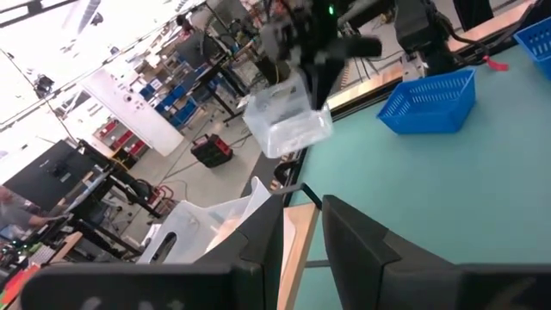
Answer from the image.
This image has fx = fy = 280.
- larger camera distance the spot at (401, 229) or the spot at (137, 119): spot at (137, 119)
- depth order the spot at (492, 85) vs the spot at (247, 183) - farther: spot at (247, 183)
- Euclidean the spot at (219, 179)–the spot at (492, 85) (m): 2.9
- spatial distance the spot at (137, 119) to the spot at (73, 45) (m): 1.2
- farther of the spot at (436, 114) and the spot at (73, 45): spot at (73, 45)
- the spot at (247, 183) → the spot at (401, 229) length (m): 2.3
